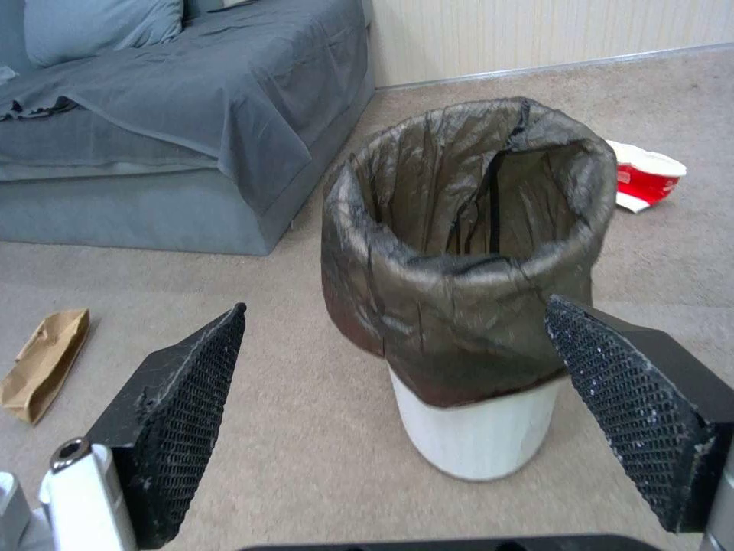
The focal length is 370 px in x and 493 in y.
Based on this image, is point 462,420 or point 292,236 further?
point 292,236

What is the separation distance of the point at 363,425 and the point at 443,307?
0.971 feet

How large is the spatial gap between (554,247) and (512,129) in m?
0.197

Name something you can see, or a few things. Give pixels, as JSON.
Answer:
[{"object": "black bag", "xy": [467, 252]}]

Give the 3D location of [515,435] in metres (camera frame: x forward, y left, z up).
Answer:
(0.397, -0.161, -0.126)

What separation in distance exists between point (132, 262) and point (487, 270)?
40.26 inches

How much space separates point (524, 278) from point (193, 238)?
2.850 feet

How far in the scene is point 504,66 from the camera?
124.6 cm

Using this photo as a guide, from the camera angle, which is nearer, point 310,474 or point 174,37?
point 310,474

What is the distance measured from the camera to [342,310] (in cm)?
39.8

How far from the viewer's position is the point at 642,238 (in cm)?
64.8

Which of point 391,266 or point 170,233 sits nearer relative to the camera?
point 391,266

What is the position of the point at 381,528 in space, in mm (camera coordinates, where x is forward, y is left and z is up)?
(442, -19, -224)

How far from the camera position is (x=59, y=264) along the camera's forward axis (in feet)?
3.537

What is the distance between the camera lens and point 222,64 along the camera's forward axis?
2.423ft

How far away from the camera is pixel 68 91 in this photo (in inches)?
31.89

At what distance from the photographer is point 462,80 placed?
1302mm

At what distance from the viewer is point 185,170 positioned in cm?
81.4
